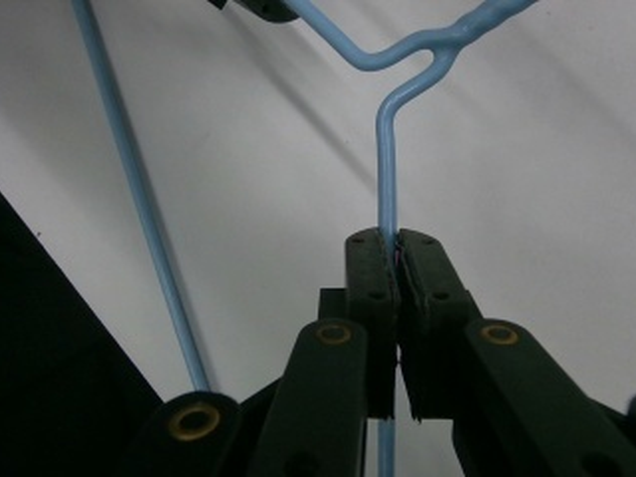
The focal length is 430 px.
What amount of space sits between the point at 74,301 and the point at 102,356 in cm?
2.3

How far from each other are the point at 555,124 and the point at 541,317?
0.066m

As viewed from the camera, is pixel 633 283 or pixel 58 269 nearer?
pixel 633 283

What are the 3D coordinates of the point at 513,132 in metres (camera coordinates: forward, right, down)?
(0.144, 0.068, -0.037)

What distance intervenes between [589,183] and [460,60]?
62mm

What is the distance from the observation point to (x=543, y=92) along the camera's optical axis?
0.471 feet

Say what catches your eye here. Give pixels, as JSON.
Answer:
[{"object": "wire", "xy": [386, 169]}]

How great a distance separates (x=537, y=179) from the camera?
0.142m

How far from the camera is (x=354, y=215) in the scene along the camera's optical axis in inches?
5.92

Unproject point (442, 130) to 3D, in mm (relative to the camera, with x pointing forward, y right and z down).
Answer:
(148, 44, -38)

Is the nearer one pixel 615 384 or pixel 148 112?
pixel 615 384

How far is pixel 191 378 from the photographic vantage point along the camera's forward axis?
0.508ft

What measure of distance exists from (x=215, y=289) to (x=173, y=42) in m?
0.094

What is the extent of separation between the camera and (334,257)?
151 mm

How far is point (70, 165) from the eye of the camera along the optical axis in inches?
6.62

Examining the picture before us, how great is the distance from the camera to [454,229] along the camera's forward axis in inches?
5.70

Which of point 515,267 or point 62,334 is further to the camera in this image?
point 62,334

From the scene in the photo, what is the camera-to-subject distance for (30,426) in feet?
0.537
